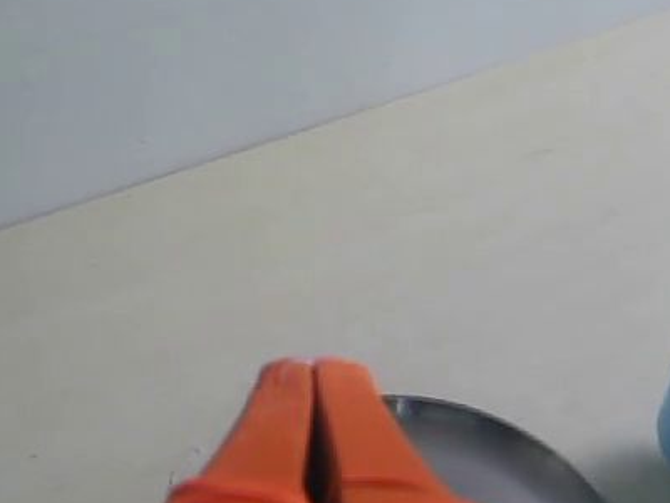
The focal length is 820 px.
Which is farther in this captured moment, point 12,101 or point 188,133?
point 188,133

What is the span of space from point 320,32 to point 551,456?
0.40 meters

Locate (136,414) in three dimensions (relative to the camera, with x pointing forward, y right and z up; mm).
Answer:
(535, -128, -105)

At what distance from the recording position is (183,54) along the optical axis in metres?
0.65

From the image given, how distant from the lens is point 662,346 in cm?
57.8

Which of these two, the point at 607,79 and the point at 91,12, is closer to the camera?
the point at 91,12

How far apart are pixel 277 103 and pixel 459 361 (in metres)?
0.30

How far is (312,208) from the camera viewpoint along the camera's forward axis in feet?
2.25

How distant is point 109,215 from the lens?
678mm

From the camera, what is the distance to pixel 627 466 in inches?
20.05

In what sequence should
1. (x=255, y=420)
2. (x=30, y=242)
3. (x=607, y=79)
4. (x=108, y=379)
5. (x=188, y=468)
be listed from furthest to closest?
(x=607, y=79)
(x=30, y=242)
(x=108, y=379)
(x=188, y=468)
(x=255, y=420)

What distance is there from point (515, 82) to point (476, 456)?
443 mm

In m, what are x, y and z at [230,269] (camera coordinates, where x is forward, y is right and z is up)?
(0.633, -0.081, -0.013)

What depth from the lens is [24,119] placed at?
616 mm

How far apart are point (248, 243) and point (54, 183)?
0.551 ft

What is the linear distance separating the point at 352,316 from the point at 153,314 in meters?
0.14

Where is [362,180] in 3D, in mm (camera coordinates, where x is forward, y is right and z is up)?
(713, 24, 62)

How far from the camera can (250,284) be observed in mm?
621

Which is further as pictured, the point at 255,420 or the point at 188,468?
the point at 188,468

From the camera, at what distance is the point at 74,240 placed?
65.6 centimetres

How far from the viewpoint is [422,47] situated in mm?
781

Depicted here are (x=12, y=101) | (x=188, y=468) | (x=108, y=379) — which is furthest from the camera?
(x=12, y=101)

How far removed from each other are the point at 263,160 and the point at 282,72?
7.9cm
